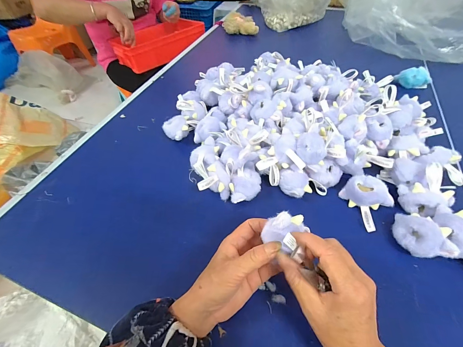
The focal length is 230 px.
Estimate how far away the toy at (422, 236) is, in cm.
32.7
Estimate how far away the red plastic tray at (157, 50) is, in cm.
104.6
